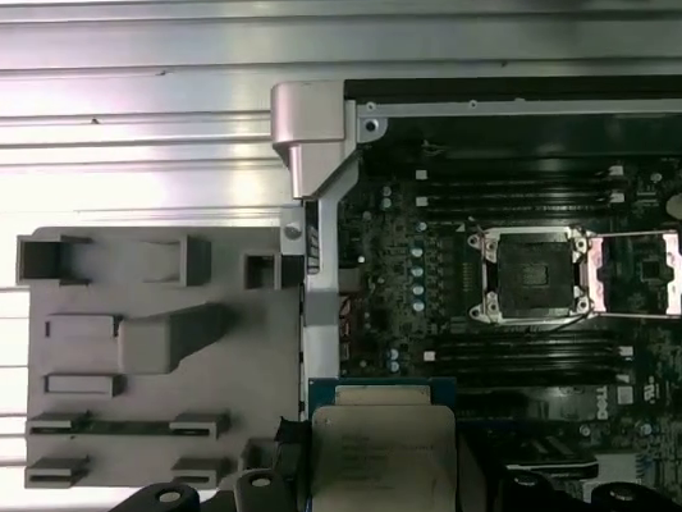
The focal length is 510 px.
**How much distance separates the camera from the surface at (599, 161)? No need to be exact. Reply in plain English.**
Approximately 39 cm.

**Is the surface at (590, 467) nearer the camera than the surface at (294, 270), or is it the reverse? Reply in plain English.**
the surface at (590, 467)

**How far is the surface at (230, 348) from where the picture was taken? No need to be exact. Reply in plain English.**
I'd say 41 cm.

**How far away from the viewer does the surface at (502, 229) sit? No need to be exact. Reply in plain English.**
It's roughly 39 cm from the lens.

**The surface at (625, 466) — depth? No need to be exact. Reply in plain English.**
That's 38 cm.

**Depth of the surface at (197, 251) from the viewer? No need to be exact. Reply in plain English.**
Somewhere near 39 cm.

